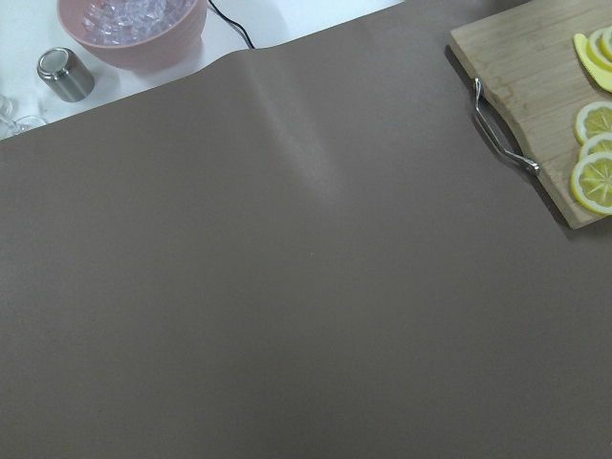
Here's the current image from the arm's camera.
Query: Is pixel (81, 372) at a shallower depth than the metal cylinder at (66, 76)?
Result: Yes
